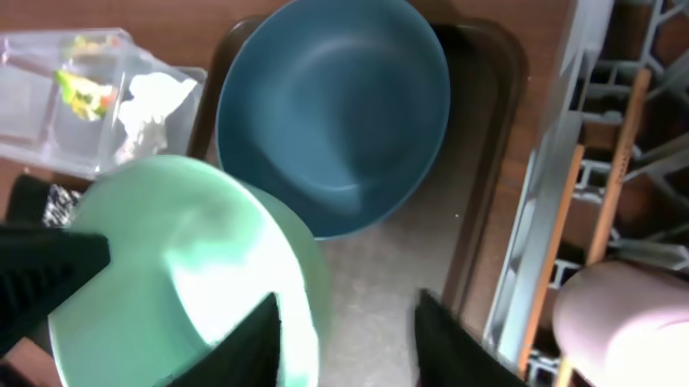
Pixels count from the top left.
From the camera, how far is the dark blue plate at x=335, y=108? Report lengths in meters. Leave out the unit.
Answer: 0.317
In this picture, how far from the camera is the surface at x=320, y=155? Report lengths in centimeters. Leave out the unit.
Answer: 31.9
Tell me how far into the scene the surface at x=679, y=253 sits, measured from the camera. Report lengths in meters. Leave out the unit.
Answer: 0.147
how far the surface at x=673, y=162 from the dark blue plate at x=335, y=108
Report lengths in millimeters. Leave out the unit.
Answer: 234
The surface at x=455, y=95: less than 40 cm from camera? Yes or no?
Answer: Yes.
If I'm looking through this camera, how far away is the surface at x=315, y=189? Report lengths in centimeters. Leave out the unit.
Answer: 31.6
